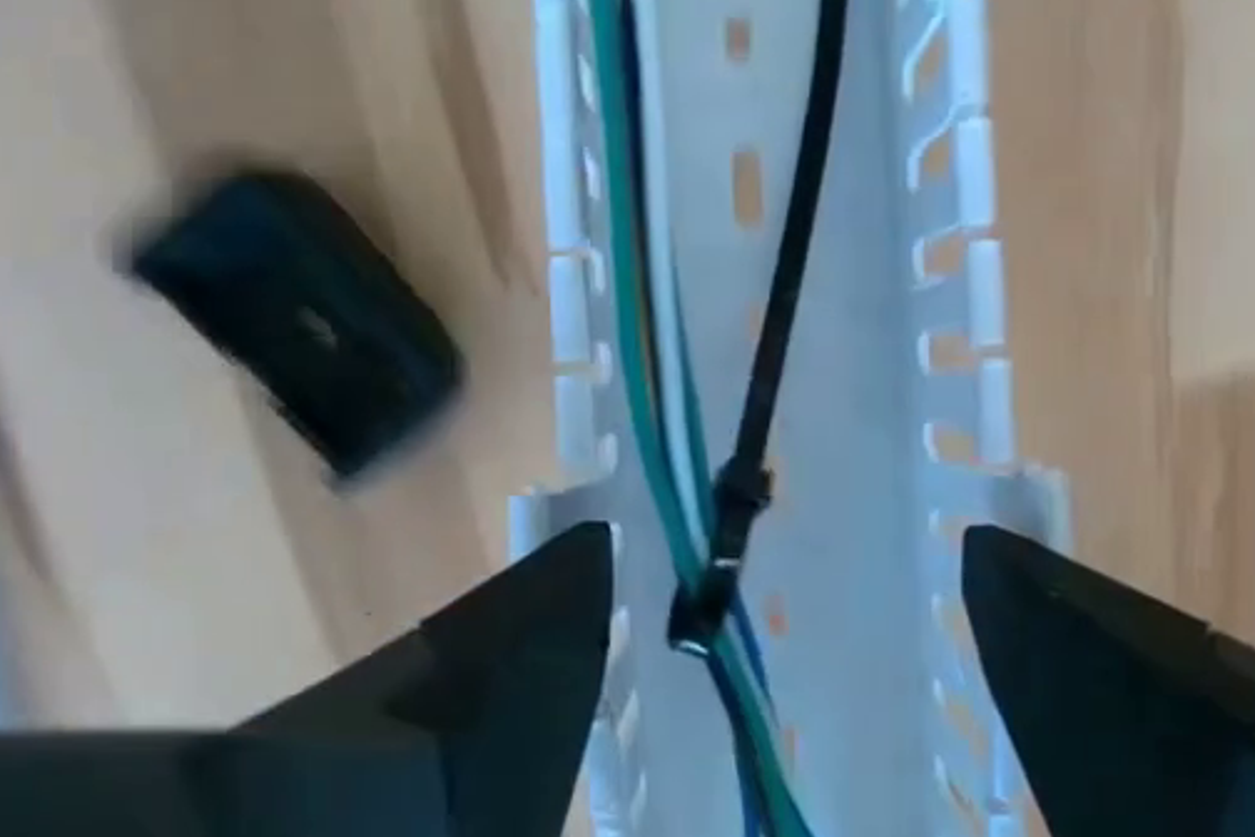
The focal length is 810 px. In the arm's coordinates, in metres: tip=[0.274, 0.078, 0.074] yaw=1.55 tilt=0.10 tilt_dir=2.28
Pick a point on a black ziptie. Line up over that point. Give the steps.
Black ziptie: at (780, 275)
Going straight down, the gripper lands at: (748, 408)
Gap right in the picture ≈ 0.007 m
Gap up in the picture ≈ 0.030 m
Picture right, in the arm's axes = (cos(yaw), sin(yaw)) = (cos(1.55), sin(1.55)) = (0.021, 1.000)
Picture up, in the arm's axes = (-sin(yaw), cos(yaw)) = (-1.000, 0.021)
Move = gap right × picture right + gap up × picture up = 0.007 × (0.021, 1.000) + 0.030 × (-1.000, 0.021) = (-0.030, 0.008) m
Target = tip + move = (0.274, 0.078) + (-0.030, 0.008) = (0.244, 0.086) m
Length of the move = √((-0.030)² + 0.008²) = 0.031 m
Lined up before the move (within 0.02 m)? 0.031 ≥ 0.02, so no
